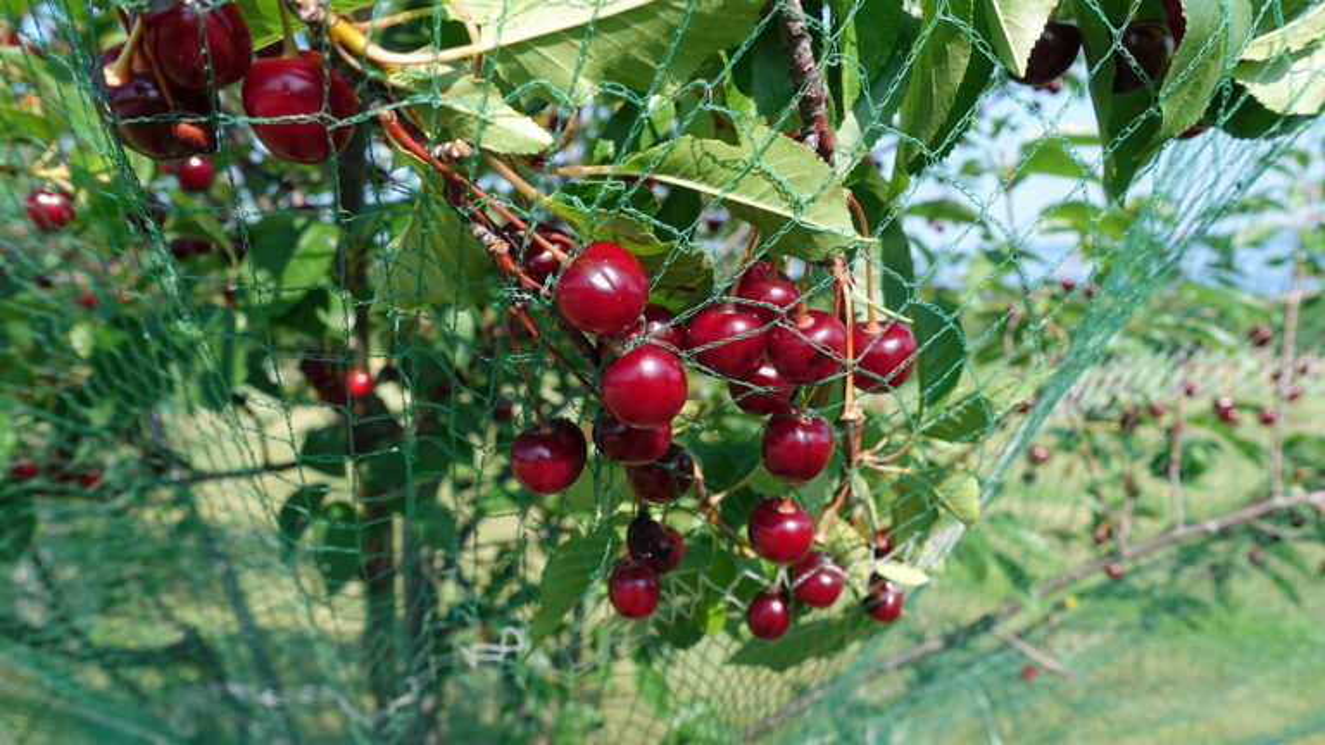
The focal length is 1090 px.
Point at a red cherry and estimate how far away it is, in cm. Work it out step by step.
Position in the image: (299, 104)
Endpoints: (254, 64), (344, 149)
Size in pixels = √((344 − 254)² + (149 − 64)²) = 124 px
Physical size ≈ 1.9 cm
Depth = focal length × physical size ÷ size in pixels = 1090 × 1.9 ÷ 124 = 16.7 cm
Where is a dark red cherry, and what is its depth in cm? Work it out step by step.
Position in the image: (154, 112)
Endpoints: (95, 69), (213, 150)
Size in pixels = √((213 − 95)² + (150 − 69)²) = 143 px
Physical size ≈ 2.3 cm
Depth = focal length × physical size ÷ size in pixels = 1090 × 2.3 ÷ 143 = 17.5 cm
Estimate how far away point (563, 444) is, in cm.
21.5
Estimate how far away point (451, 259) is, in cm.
21.3
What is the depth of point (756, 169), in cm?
18.6
